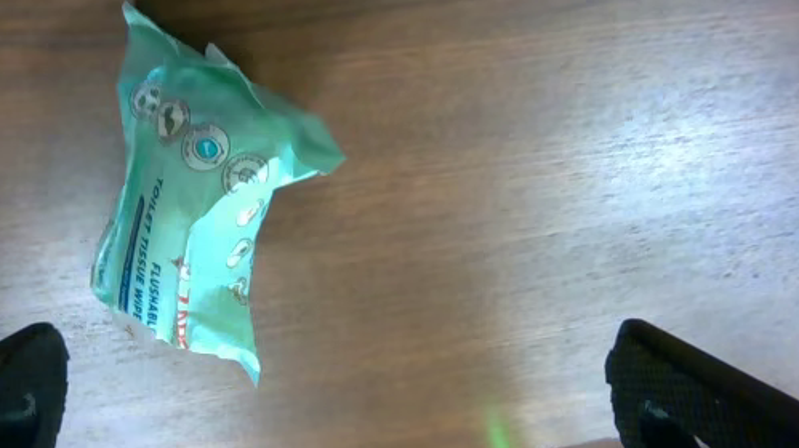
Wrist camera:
In your own frame, how far and which ways do you need to move to touch the small teal packet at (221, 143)? Report lengths in millimeters. Use a full sentence.
In the end effector's own frame, reaching the small teal packet takes a move of 37 millimetres to the left, 14 millimetres up and 64 millimetres forward.
